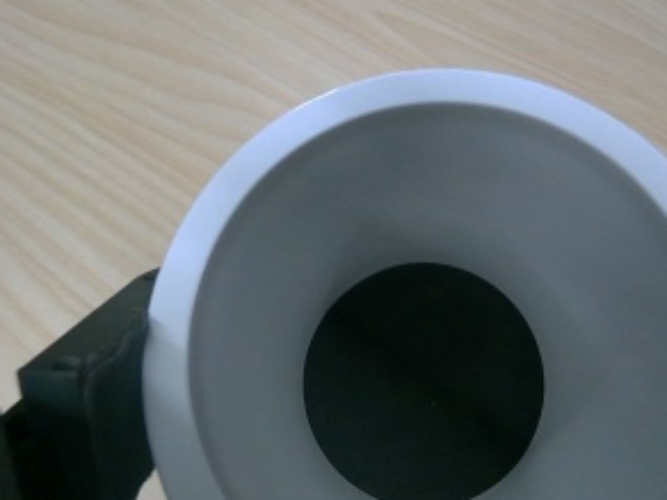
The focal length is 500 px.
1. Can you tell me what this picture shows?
It shows a close view into a round white container with a dark circle at its centre, on a pale wood-grain surface with a black gripper part at the left.
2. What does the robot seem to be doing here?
The gripper seems to be positioned at or holding the rim of a white, cup-like container.
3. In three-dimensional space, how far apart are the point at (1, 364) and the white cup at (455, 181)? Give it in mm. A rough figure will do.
164 millimetres
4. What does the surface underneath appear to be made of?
Light wood or wood-look laminate
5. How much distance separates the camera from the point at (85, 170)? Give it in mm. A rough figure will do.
197 millimetres
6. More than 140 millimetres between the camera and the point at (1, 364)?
yep
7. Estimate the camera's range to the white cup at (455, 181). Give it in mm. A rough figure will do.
94 millimetres
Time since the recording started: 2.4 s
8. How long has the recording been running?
The recording has been running for 2.4 seconds.
